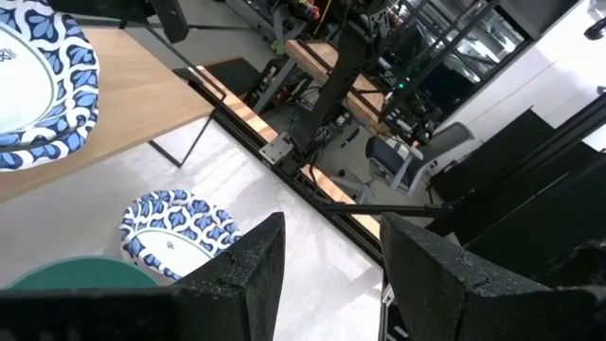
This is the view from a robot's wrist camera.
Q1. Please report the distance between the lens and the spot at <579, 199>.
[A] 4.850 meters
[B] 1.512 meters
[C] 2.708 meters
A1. C

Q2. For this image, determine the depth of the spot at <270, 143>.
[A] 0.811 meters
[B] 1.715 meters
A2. A

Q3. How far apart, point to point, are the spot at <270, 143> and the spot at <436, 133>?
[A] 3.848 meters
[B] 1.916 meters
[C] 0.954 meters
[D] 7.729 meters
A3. B

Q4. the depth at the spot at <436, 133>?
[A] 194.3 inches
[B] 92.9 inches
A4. B

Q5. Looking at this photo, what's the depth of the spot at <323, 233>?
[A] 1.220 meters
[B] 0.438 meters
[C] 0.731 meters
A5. C

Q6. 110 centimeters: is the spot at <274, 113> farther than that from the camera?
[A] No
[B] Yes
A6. B

